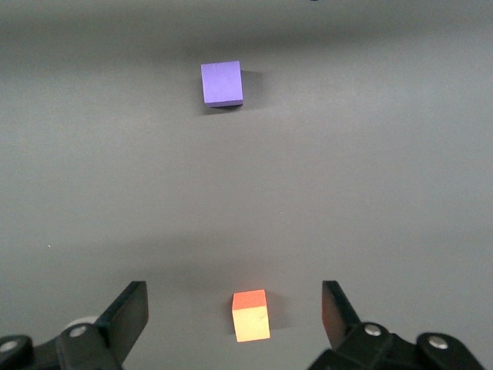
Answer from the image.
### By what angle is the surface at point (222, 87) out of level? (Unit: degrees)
2

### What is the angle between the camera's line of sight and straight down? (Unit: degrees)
8

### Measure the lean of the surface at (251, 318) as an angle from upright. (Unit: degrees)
87

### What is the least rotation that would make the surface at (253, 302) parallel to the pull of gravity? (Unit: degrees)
4

